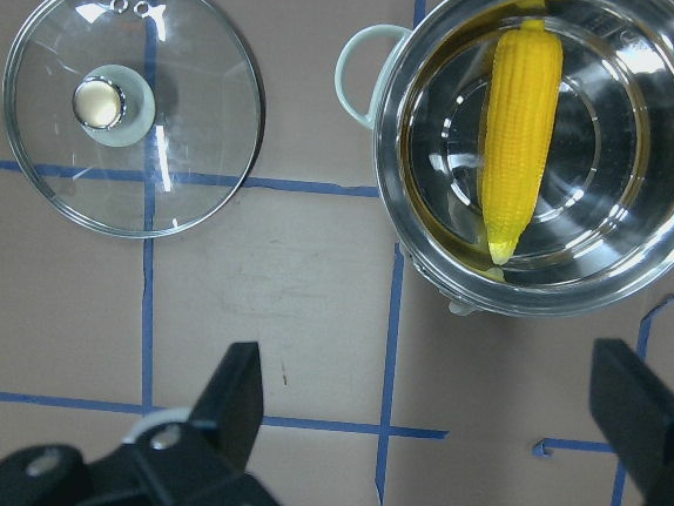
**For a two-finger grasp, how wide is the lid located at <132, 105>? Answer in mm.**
It's about 238 millimetres across.

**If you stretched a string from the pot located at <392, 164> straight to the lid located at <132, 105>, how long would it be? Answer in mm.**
240 millimetres

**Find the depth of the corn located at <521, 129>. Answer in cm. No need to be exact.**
It's 41 centimetres away.

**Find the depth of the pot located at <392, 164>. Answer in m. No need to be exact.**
0.38 metres.

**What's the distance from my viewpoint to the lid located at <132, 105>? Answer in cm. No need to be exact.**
Roughly 46 centimetres.

